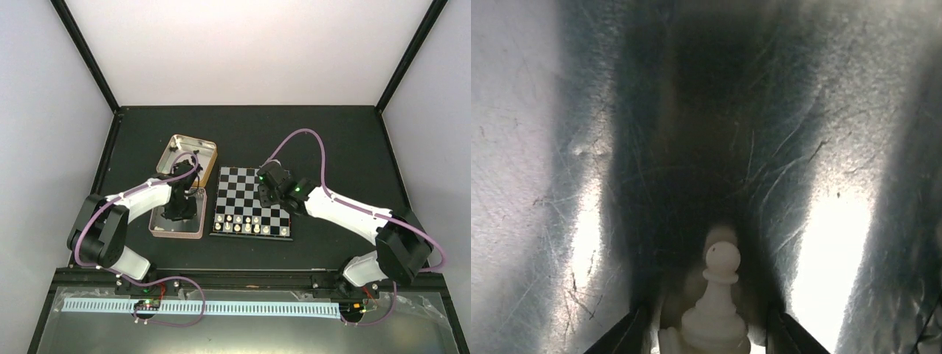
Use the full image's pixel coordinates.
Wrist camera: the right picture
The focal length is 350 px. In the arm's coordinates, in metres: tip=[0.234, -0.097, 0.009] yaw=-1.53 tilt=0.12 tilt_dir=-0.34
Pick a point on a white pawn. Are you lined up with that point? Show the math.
White pawn: pixel (719, 298)
Spot straight below the gripper: (709, 331)
Offset right in the picture ~ 0.003 m
Offset up in the picture ~ 0.013 m
Picture right, in the arm's axes = (cos(yaw), sin(yaw)) = (cos(-1.53), sin(-1.53)) = (0.041, -0.999)
Picture up, in the arm's axes = (-sin(yaw), cos(yaw)) = (0.999, 0.041)
Move = offset right * picture right + offset up * picture up = 0.003 * (0.041, -0.999) + 0.013 * (0.999, 0.041) = (0.013, -0.002) m
Goal = tip + move = (0.234, -0.097) + (0.013, -0.002) = (0.247, -0.099) m
Distance to move = sqrt(0.013**2 + (-0.002)**2) = 0.013 m
Lined up (within 0.02 m)? 0.013 < 0.02, so yes
